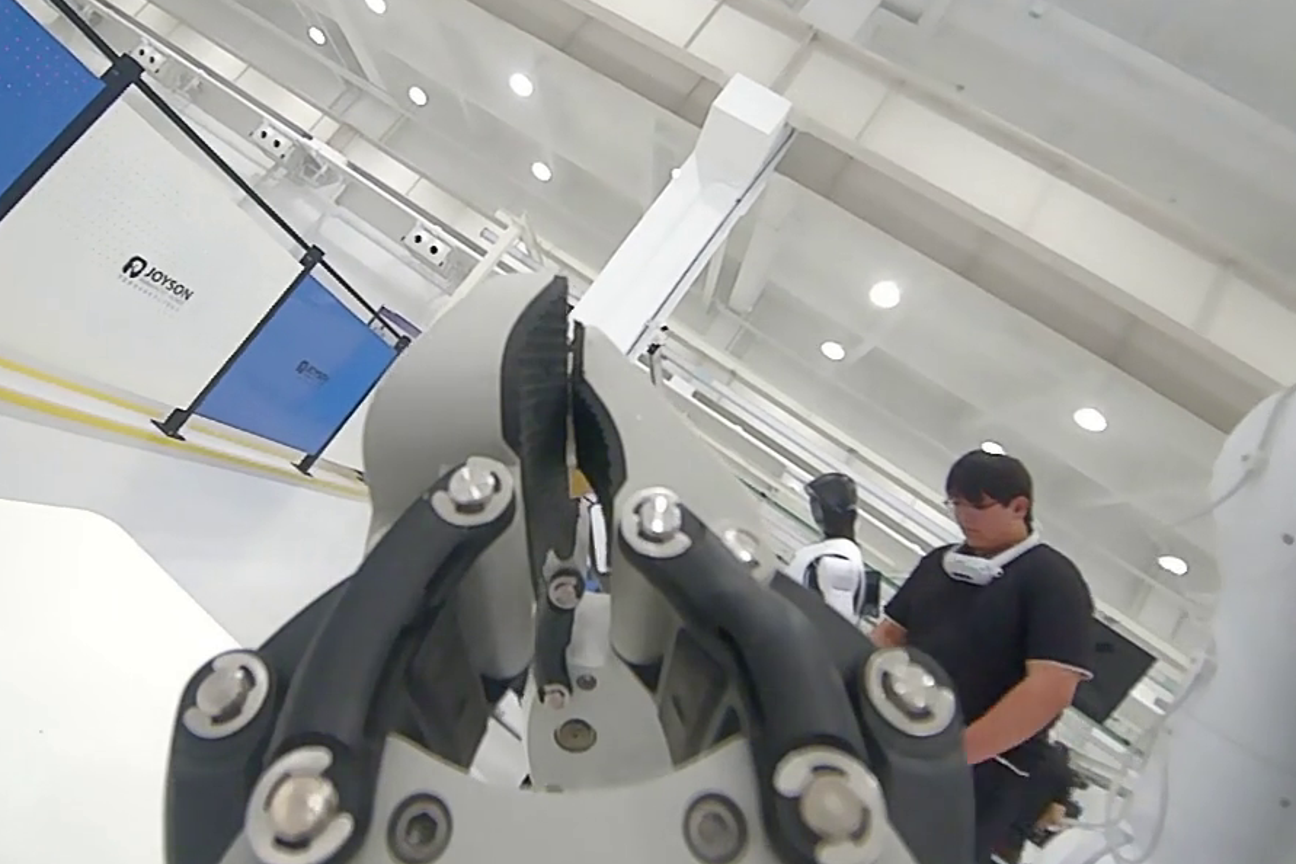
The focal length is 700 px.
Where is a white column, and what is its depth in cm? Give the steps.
Pixel: (741, 143)
Edges: (660, 195), (723, 237)
Span in the image = √((723 − 660)² + (237 − 195)²) = 76 px
Real span ≈ 75.1 cm
Distance from the camera = focal length × real span ÷ span in the image = 700 × 75.1 ÷ 76 = 691.7 cm
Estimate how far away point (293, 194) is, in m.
7.950
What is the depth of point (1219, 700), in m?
0.355
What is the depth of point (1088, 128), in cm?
684.3
